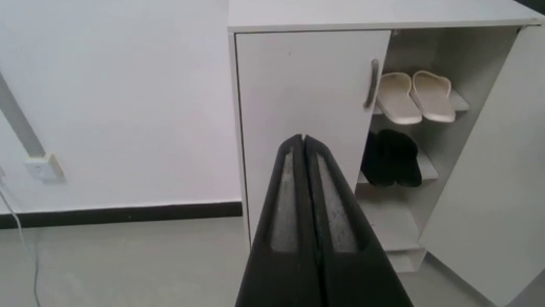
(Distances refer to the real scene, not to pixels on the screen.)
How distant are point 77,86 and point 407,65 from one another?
962 millimetres

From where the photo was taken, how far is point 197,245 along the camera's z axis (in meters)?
1.289

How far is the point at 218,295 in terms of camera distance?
1.158 m

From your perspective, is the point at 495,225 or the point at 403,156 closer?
the point at 495,225

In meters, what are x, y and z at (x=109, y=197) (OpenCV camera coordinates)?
(-0.606, 0.163, 1.281)

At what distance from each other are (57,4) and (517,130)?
110.5 cm

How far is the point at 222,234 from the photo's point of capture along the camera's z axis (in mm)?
1323

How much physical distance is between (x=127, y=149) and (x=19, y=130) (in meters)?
0.309

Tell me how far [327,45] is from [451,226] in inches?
26.72

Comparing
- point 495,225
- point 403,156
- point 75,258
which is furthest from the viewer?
point 75,258

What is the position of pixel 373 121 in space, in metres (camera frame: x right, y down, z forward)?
(0.325, -0.103, 1.110)

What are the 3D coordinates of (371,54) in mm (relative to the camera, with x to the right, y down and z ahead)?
(185, -185, 646)

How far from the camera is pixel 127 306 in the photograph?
1.130 metres

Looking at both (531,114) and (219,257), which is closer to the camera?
(531,114)

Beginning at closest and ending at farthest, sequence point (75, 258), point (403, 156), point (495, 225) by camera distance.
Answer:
point (495, 225), point (403, 156), point (75, 258)

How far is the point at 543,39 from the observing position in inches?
25.11

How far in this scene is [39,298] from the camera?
114.5 cm

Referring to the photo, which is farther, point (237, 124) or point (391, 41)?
point (391, 41)

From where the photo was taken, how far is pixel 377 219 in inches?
46.63

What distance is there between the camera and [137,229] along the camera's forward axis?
133.5cm

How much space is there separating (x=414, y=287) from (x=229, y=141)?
814 mm

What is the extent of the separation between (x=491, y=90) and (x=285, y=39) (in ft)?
1.579

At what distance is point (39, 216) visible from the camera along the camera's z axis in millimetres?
1303
